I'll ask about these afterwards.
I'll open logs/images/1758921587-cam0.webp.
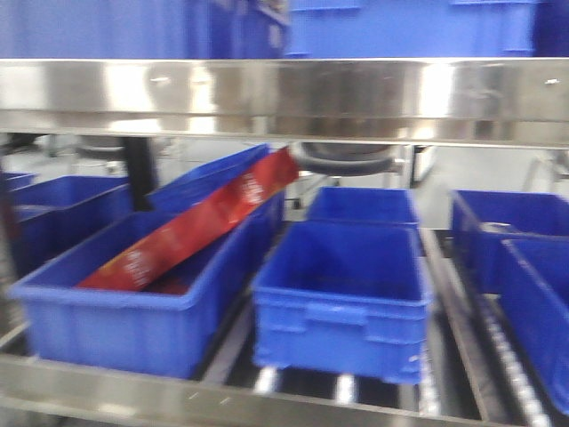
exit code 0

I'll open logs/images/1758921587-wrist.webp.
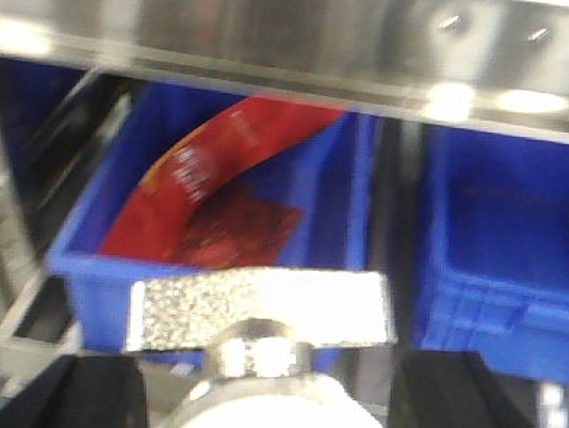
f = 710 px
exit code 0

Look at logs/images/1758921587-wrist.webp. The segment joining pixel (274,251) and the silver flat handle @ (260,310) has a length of 0.89 meters.
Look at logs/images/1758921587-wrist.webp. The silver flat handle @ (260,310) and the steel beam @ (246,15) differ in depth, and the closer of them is the silver flat handle.
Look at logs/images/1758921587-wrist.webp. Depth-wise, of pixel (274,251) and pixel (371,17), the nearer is pixel (371,17).
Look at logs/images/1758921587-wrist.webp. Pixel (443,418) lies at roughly 0.10 meters from the camera.
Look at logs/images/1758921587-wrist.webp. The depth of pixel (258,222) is 1.04 meters.
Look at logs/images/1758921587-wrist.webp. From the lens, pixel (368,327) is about 0.17 meters away.
